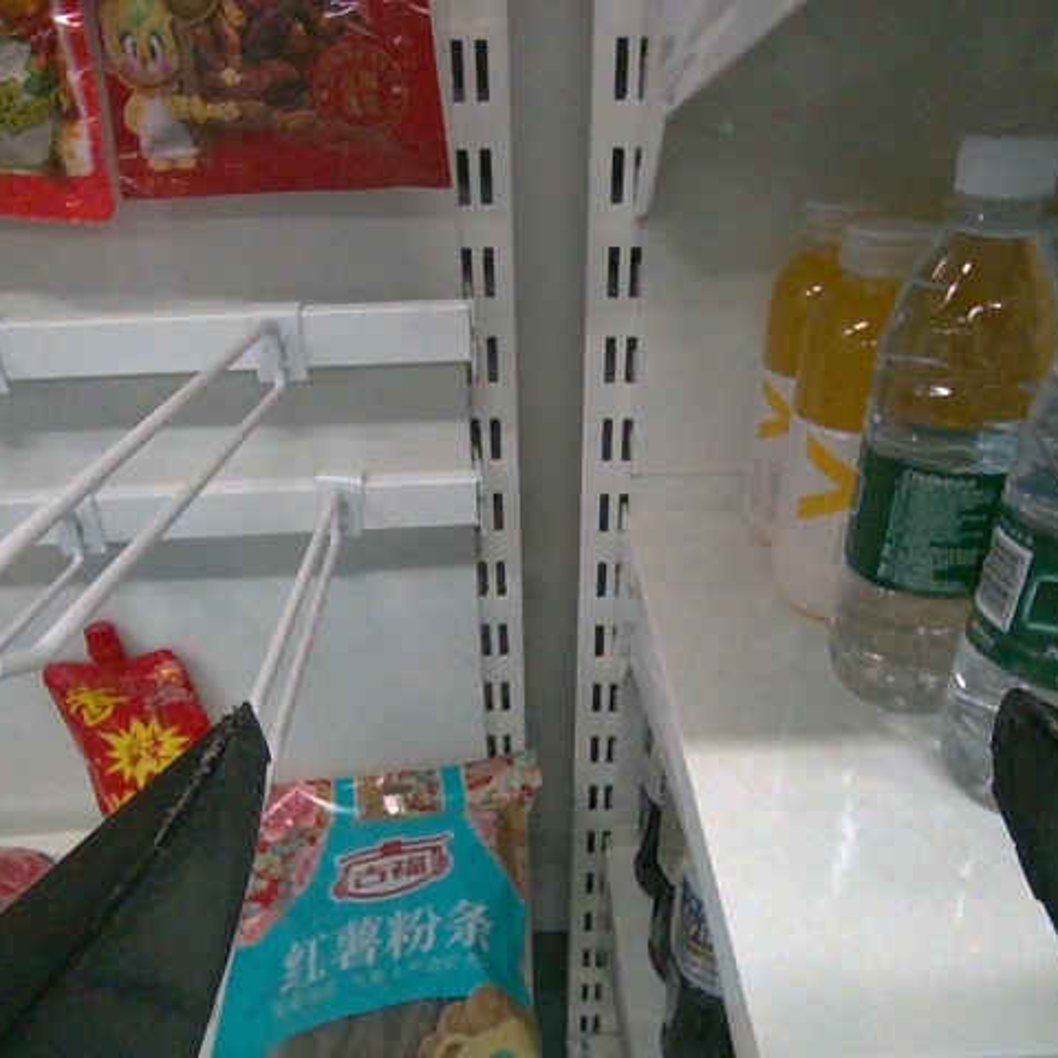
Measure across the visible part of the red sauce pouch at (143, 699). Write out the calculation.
True span ~ 8.6 cm
Opposite edges: (71, 732), (190, 679)
Span in the image = sqrt((190 - 71)**2 + (732 - 679)**2) = 130 px
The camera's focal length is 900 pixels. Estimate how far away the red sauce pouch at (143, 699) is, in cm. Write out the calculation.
Depth = focal length * true span / span in the image = 900 * 8.6 / 130 = 59.5 cm
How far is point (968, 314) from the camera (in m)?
0.31
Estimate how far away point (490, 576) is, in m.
0.58
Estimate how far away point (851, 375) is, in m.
0.38
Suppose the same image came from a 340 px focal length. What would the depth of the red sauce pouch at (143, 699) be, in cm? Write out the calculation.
Depth = focal length * true span / span in the image = 340 * 8.6 / 130 = 22.5 cm
